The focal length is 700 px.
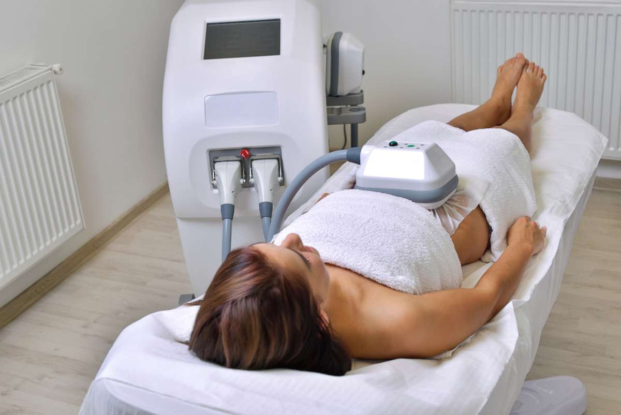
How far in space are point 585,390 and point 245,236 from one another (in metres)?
0.96

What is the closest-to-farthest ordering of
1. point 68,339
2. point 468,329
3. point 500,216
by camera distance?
point 468,329
point 500,216
point 68,339

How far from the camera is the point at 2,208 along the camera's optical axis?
81.8 inches

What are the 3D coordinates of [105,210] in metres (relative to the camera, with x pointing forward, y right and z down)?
(2.68, -0.78, 0.01)

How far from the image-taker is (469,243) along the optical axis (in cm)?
146

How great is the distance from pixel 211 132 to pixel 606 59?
162cm

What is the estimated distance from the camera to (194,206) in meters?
1.84

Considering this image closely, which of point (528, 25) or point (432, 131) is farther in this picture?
point (528, 25)

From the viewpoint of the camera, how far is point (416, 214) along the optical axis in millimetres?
1360

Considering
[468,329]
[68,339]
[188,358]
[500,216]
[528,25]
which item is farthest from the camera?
[528,25]

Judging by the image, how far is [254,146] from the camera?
178cm

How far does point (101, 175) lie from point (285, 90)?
1.16m

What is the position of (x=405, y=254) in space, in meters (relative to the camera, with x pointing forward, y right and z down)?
(1.26, 0.17, 0.08)

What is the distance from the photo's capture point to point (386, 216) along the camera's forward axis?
133 cm

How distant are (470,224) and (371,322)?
447mm

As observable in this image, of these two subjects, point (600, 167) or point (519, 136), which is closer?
point (519, 136)

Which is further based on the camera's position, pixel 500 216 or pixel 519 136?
pixel 519 136

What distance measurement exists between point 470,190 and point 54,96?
1.42 metres

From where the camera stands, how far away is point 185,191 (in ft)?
5.95

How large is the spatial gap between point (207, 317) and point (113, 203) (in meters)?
1.89

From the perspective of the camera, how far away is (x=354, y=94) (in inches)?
78.5

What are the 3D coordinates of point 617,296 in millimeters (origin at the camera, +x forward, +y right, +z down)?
(2129, 931, 269)

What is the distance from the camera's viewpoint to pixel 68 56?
7.91 feet
